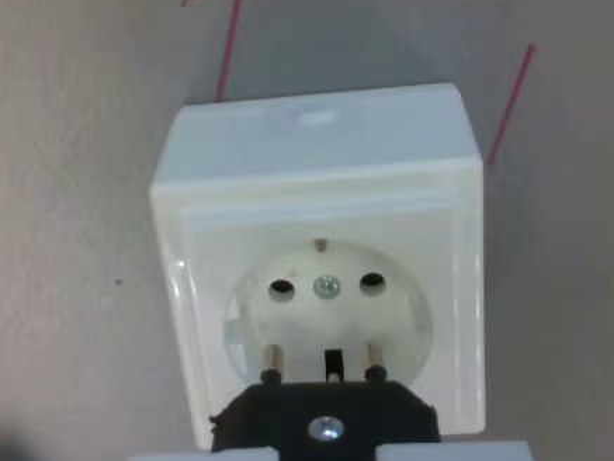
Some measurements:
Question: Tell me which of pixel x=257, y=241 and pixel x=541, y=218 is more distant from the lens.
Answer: pixel x=541, y=218

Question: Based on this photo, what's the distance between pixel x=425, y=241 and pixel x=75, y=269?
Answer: 10.1 cm

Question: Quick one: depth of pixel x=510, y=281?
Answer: 21.4 cm

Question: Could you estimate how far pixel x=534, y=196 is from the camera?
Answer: 20.4 cm

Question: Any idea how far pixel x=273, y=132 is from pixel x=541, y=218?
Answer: 7.4 cm

